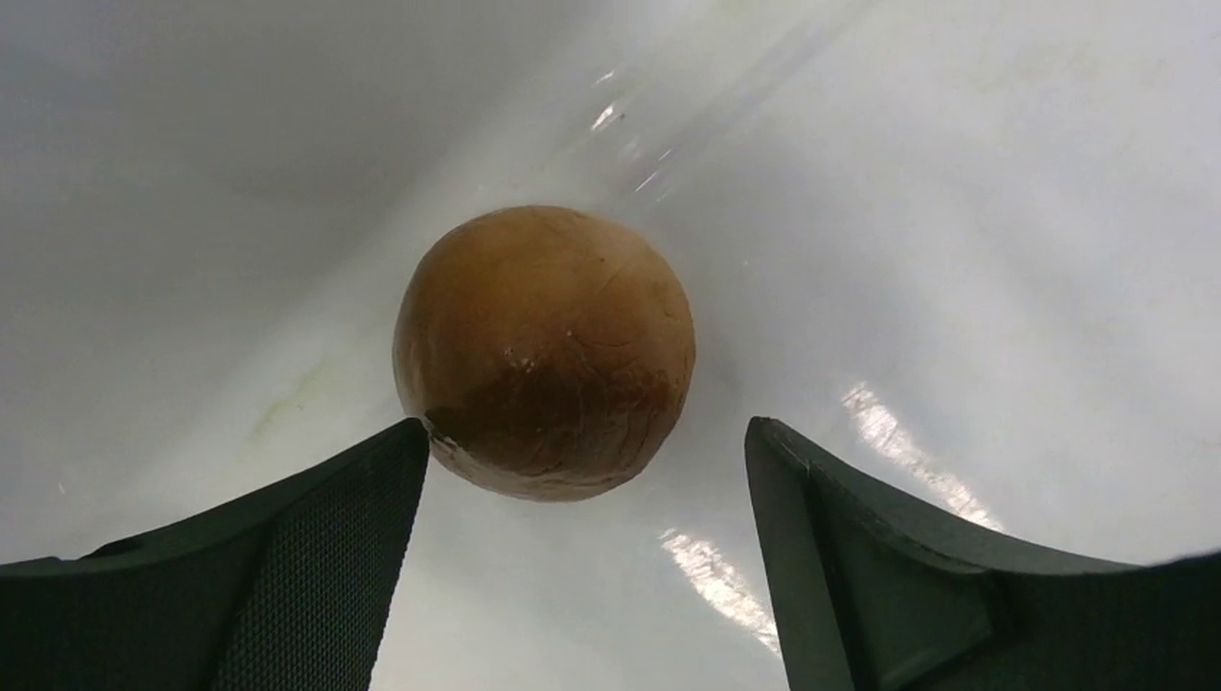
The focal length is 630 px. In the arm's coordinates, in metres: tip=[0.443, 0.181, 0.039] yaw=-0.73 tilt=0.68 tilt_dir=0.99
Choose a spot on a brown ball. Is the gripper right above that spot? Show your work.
Brown ball: pixel (544, 331)
Going straight down, the gripper lands at: (585, 430)
Offset right in the image ≈ -0.006 m
Offset up in the image ≈ 0.027 m
Image right, in the arm's axes = (cos(yaw), sin(yaw)) = (cos(-0.73), sin(-0.73)) = (0.745, -0.667)
Image up, in the arm's axes = (-sin(yaw), cos(yaw)) = (0.667, 0.745)
Move = offset right × image right + offset up × image up = -0.006 × (0.745, -0.667) + 0.027 × (0.667, 0.745) = (0.014, 0.024) m
Target = tip + move = (0.443, 0.181) + (0.014, 0.024) = (0.457, 0.205) m
Distance to move = √(0.014² + 0.024²) = 0.028 m
Lined up (within 0.02 m)? 0.028 ≥ 0.02, so no
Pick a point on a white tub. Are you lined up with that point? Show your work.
White tub: pixel (913, 173)
Going straight down, the gripper lands at: (585, 430)
Offset right in the image ≈ 0.076 m
Offset up in the image ≈ 0.061 m
Image right, in the arm's axes = (cos(yaw), sin(yaw)) = (cos(-0.73), sin(-0.73)) = (0.745, -0.667)
Image up, in the arm's axes = (-sin(yaw), cos(yaw)) = (0.667, 0.745)
Move = offset right × image right + offset up × image up = 0.076 × (0.745, -0.667) + 0.061 × (0.667, 0.745) = (0.097, -0.005) m
Target = tip + move = (0.443, 0.181) + (0.097, -0.005) = (0.540, 0.176) m
Distance to move = √(0.097² + (-0.005)²) = 0.097 m
Lined up (within 0.02 m)? 0.097 ≥ 0.02, so no
